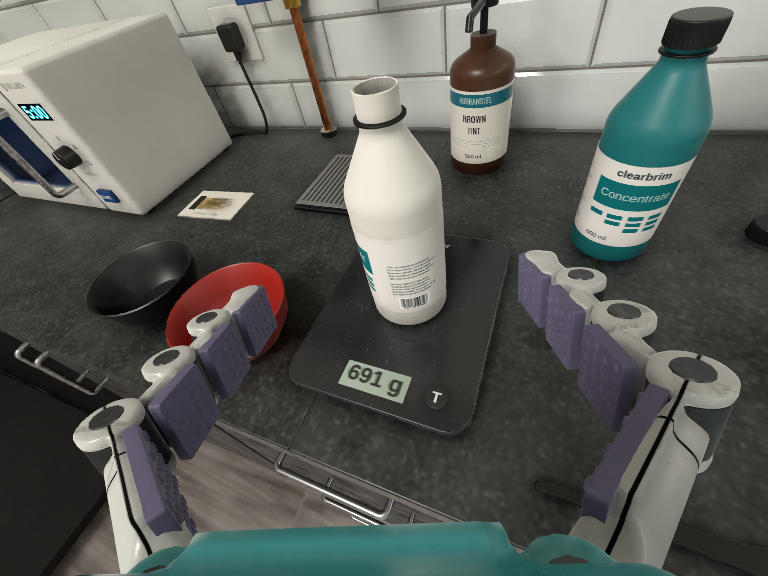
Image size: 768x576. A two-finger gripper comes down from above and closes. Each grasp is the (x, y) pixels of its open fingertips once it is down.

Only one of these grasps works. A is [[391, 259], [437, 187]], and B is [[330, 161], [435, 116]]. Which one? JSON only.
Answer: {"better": "B", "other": "slips"}

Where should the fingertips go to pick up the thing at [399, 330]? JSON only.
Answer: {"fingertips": [[330, 154], [438, 132]]}

